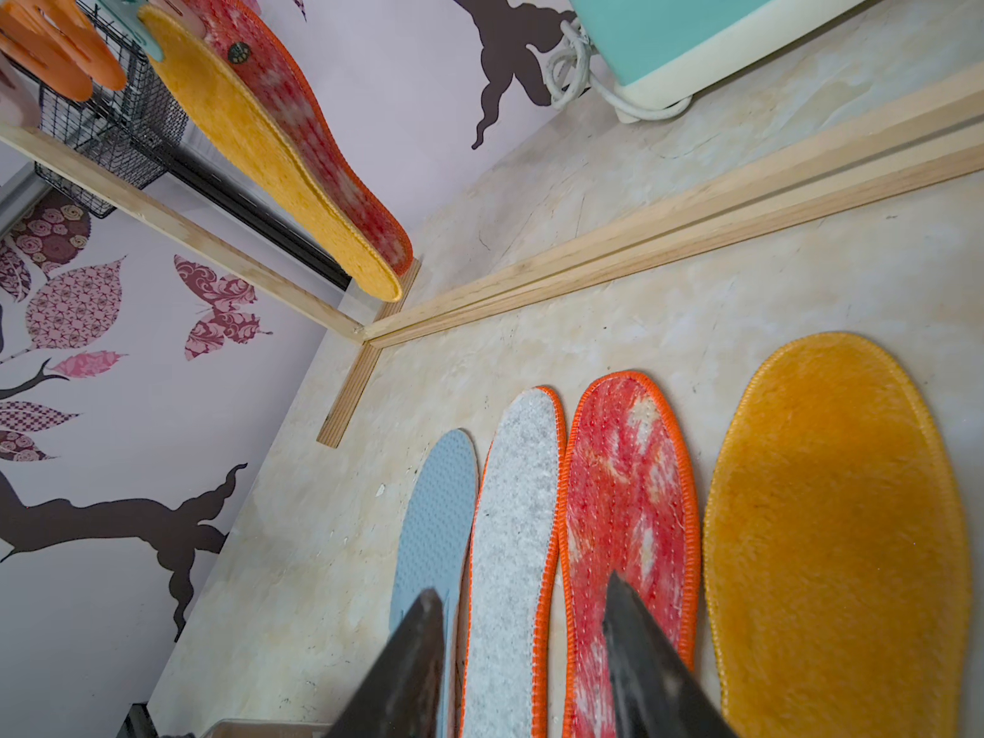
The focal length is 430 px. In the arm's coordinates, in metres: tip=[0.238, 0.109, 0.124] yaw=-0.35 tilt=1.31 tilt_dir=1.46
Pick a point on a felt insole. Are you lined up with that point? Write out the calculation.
Felt insole: at (835, 550)
Going straight down, the gripper lands at: (723, 682)
Error right in the picture ≈ 0.051 m
Error up in the picture ≈ 0.030 m
Picture right, in the arm's axes = (cos(yaw), sin(yaw)) = (cos(-0.35), sin(-0.35)) = (0.939, -0.343)
Picture up, in the arm's axes = (-sin(yaw), cos(yaw)) = (0.343, 0.939)
Move = error right × picture right + error up × picture up = 0.051 × (0.939, -0.343) + 0.030 × (0.343, 0.939) = (0.058, 0.011) m
Goal = tip + move = (0.238, 0.109) + (0.058, 0.011) = (0.296, 0.120) m
Length of the move = √(0.058² + 0.011²) = 0.059 m
Lined up (within 0.02 m)? 0.059 ≥ 0.02, so no
